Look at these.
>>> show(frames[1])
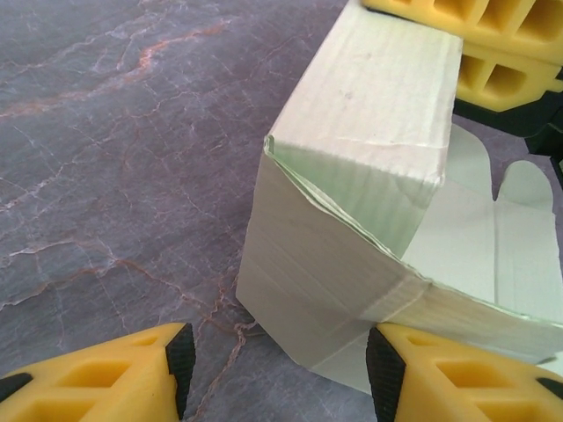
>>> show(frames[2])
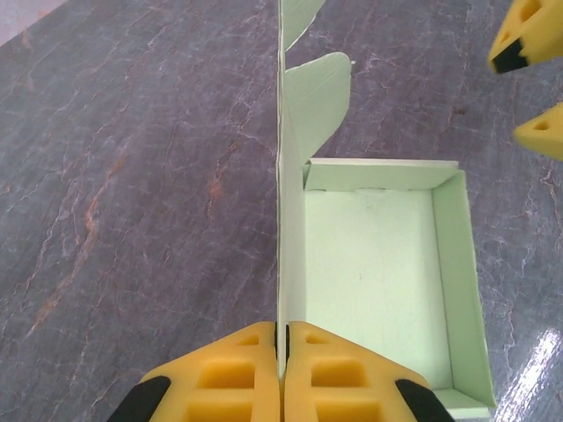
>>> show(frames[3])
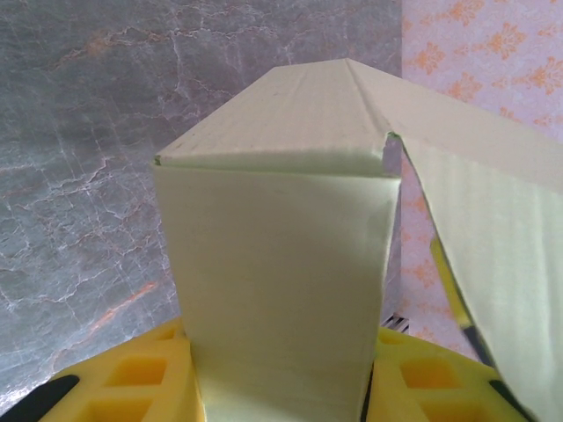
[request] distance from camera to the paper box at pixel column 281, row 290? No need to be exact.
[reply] Around 6cm
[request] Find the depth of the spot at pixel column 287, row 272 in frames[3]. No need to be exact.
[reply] Around 6cm
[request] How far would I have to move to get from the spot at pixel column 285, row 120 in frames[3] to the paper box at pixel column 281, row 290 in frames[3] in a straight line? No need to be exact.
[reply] Around 3cm
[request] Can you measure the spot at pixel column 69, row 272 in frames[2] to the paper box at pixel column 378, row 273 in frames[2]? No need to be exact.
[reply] Around 25cm
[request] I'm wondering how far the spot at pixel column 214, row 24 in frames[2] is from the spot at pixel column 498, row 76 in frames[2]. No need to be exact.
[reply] Around 31cm
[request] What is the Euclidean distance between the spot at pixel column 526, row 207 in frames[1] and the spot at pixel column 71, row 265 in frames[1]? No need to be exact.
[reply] Around 29cm
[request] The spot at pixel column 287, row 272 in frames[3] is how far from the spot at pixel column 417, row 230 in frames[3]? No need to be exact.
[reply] Around 68cm
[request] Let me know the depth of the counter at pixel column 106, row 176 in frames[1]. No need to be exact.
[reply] Around 18cm
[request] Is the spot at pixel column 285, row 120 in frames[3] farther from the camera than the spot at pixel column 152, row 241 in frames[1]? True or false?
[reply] False
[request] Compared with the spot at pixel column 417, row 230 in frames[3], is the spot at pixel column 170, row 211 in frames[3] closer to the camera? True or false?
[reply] True
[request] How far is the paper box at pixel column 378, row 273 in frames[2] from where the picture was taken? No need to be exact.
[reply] Around 25cm
